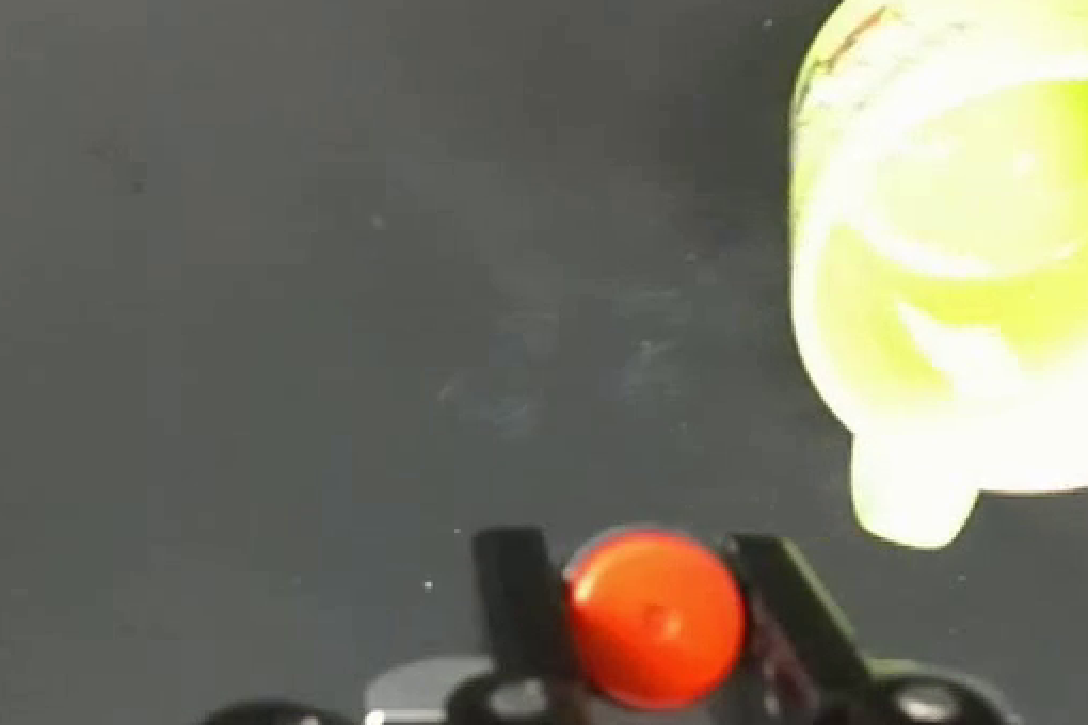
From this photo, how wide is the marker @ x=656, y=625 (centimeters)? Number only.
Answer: 1.8
